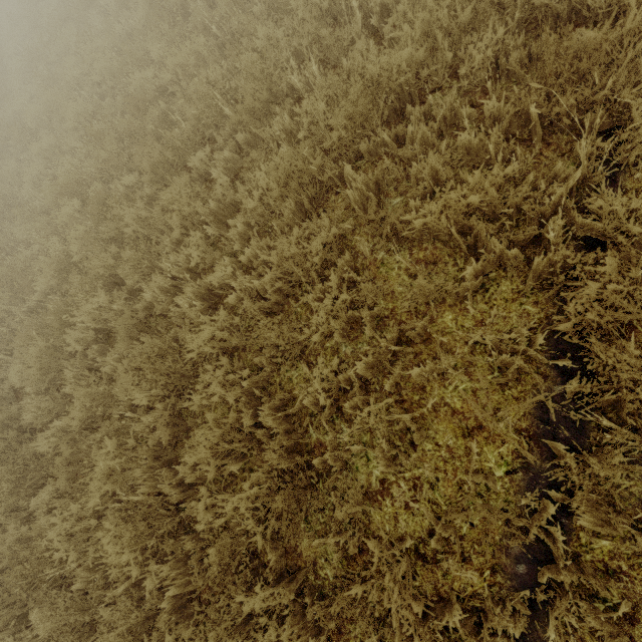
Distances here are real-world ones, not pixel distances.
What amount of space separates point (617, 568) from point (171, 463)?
4.00 metres

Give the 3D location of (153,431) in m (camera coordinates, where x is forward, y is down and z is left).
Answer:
(3.84, 1.33, 2.00)

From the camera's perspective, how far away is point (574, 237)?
254 cm

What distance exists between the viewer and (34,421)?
4672mm

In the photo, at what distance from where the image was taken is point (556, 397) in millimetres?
2332

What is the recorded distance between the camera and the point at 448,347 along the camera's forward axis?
8.98 ft

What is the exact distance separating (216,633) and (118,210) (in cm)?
483

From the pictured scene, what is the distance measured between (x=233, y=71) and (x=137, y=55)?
3.00 metres

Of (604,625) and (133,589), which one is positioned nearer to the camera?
(604,625)

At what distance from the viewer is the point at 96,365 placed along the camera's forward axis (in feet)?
15.6

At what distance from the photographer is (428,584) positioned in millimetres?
2158

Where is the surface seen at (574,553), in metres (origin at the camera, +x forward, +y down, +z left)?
(2.07, 1.50, -1.64)

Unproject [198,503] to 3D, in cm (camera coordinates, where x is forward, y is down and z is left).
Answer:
(318, 180, 122)

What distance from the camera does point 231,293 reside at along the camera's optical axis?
4062 mm

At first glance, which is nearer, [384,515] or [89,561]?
[384,515]

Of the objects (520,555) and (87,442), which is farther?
(87,442)

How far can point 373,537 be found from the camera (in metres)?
2.62

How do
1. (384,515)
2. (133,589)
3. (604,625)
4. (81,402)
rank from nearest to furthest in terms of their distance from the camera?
(604,625), (384,515), (133,589), (81,402)

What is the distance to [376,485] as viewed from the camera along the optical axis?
2.71 metres

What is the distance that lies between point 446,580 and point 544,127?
149 inches

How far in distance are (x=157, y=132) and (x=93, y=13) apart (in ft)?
22.5

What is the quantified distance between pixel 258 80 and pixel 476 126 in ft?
9.89

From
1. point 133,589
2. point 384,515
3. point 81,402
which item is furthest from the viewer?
point 81,402
